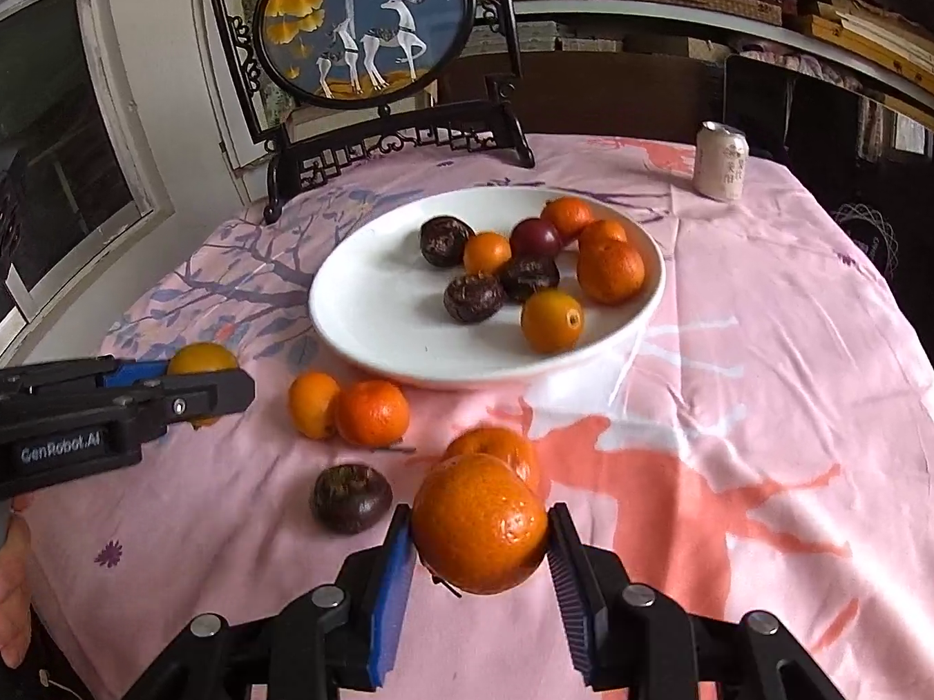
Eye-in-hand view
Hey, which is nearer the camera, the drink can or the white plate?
the white plate
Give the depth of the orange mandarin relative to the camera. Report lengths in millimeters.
roughly 99 millimeters
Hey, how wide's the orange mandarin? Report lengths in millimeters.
roughly 37 millimeters
